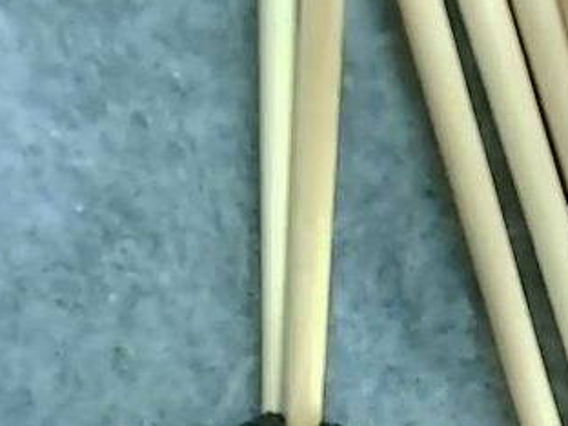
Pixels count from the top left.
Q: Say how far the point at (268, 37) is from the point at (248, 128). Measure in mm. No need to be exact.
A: Estimated: 13 mm.
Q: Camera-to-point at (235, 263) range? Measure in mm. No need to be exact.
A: Maybe 122 mm.
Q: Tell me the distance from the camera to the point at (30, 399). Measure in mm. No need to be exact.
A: It's roughly 127 mm from the lens.
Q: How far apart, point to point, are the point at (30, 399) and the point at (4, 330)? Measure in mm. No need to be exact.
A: Straight line: 11 mm.
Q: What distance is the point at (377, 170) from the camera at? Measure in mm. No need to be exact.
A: Around 119 mm.
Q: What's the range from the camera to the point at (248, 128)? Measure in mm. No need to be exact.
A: That's 119 mm.
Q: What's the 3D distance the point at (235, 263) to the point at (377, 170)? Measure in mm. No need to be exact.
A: I'd say 25 mm.
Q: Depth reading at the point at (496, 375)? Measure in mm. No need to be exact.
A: 123 mm.
